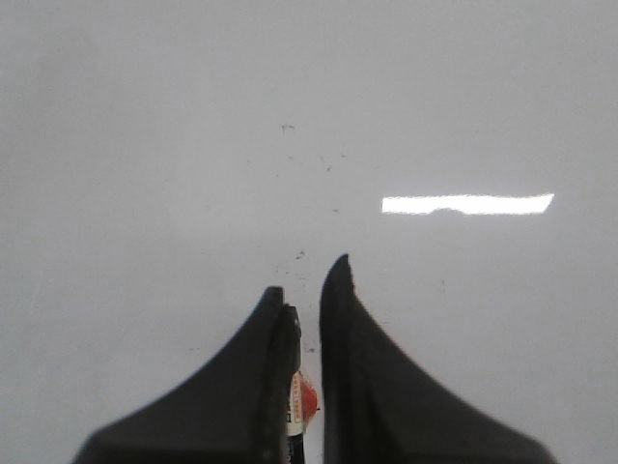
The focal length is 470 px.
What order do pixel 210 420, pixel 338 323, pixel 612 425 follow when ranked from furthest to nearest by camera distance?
pixel 612 425 > pixel 338 323 > pixel 210 420

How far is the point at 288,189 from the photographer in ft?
1.13

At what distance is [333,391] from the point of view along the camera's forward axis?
9.4cm

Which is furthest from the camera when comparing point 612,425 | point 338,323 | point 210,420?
point 612,425

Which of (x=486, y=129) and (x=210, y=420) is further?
(x=486, y=129)

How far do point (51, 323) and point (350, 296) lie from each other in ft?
1.08

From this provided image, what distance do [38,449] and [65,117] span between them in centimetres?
24.8

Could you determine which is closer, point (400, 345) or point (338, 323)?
point (338, 323)

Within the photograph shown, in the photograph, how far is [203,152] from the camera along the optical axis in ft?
1.15

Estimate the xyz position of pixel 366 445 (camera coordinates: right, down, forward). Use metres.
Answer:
(0.008, 0.035, 0.071)

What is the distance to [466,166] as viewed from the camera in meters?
0.34

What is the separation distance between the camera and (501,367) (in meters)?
0.33

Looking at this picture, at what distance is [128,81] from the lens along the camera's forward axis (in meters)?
0.36

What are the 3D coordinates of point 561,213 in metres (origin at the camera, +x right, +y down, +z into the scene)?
(0.173, 0.002, 0.329)

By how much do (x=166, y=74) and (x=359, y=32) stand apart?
14.8 cm

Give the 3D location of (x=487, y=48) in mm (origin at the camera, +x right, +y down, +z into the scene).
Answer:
(126, -115, 339)

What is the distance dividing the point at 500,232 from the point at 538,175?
47 millimetres

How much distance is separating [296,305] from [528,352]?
0.534 feet

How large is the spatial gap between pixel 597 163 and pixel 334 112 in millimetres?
184

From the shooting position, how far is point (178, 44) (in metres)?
0.36

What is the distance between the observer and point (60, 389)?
1.161 ft

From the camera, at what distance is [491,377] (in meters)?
0.33
